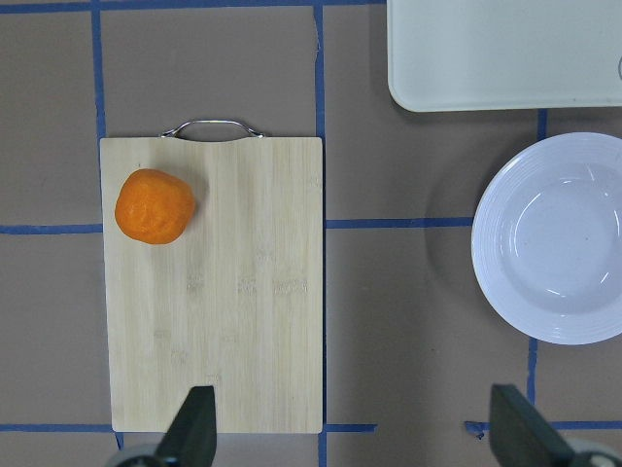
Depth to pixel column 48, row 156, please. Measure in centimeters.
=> 50.4cm
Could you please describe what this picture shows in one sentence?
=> The picture looks down on a grey surface marked with blue lines, holding a light wooden board with a rounded orange object on it, a white plate, and part of a white tray, with dark gripper fingers at the bottom edge.
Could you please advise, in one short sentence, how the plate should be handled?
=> Please grip it gently by the rim and keep it level while lifting.
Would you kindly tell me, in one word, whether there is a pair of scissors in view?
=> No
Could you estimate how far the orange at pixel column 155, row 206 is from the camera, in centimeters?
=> 42.4cm
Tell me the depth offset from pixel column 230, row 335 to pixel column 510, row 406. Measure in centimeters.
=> -37.9cm
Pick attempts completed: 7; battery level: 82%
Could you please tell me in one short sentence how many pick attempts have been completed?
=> 7 pick attempts have been completed.
